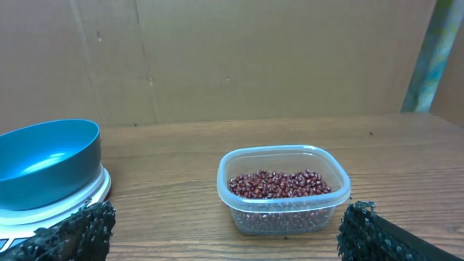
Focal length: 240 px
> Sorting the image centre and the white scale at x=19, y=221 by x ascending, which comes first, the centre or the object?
the object
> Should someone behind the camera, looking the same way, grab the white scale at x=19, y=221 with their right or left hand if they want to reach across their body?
right
